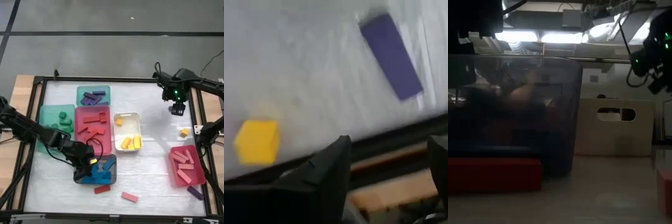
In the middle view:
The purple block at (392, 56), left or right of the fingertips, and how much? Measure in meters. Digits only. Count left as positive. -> -0.01
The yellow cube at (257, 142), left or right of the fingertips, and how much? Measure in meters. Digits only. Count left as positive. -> 0.11
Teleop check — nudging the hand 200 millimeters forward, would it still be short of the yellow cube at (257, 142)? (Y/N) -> N
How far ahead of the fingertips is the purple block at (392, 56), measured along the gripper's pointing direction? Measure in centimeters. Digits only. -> 8
